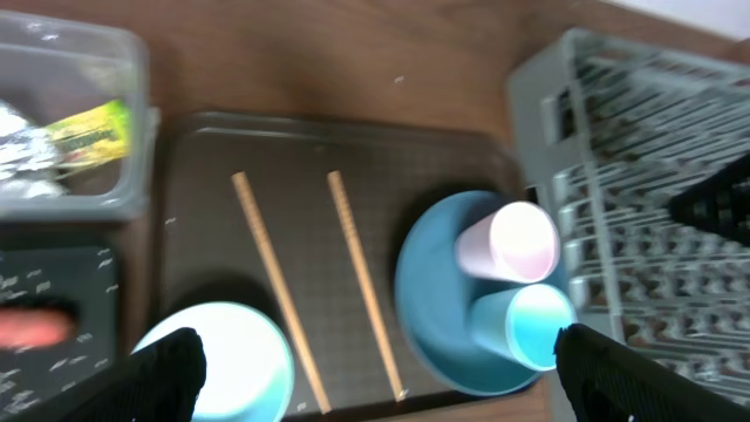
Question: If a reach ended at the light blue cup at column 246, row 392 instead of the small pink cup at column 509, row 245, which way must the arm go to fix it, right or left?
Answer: Right

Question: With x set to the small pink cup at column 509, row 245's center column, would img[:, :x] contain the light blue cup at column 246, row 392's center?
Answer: Yes

